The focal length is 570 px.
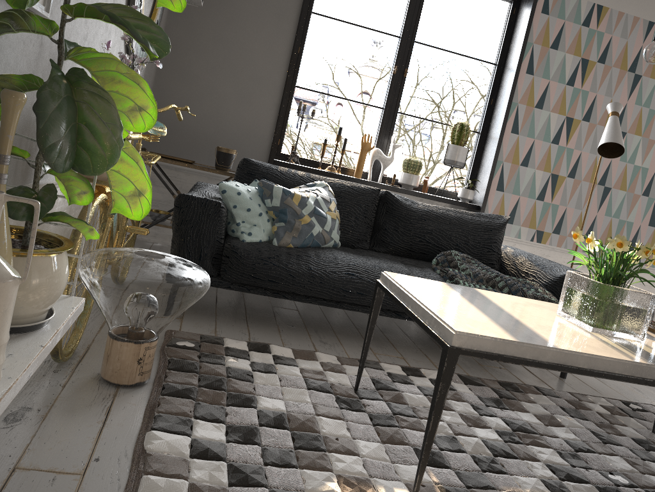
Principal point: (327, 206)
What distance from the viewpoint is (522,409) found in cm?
247

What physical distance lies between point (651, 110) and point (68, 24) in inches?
186

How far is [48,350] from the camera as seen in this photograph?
1180 millimetres

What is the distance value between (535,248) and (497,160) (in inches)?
33.1

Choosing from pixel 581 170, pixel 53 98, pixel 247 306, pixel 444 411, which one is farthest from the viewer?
pixel 581 170

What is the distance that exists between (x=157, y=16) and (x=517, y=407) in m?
2.96

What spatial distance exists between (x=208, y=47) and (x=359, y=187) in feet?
5.48

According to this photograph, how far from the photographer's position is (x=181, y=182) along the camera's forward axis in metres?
4.22

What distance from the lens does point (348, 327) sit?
3153mm

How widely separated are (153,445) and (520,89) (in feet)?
13.3

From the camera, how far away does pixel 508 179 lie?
15.5ft

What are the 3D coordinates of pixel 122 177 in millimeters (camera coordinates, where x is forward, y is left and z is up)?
(1353, 490, 70)

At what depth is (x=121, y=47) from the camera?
9.15 feet

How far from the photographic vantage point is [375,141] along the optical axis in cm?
468

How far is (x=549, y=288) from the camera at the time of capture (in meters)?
3.15

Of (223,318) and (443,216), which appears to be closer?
(223,318)

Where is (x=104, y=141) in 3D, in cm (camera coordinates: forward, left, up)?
(112, 44, 13)

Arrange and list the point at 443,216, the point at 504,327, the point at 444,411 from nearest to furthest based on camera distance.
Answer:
the point at 504,327
the point at 444,411
the point at 443,216

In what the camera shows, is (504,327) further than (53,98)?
Yes

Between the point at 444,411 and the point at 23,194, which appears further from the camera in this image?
the point at 444,411

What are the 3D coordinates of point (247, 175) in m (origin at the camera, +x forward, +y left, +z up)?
(3.24, 0.46, 0.18)

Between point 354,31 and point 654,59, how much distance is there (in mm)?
34731

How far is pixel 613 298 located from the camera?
192cm
